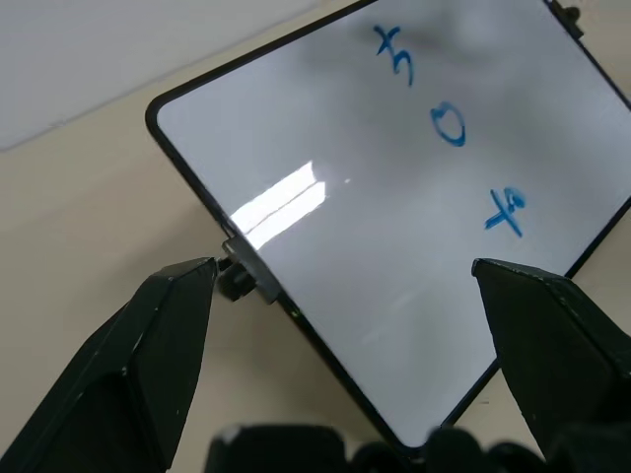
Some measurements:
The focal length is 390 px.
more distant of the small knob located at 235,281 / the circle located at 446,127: circle
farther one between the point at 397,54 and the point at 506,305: point at 397,54
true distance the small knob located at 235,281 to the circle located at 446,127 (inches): 5
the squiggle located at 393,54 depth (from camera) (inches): 8
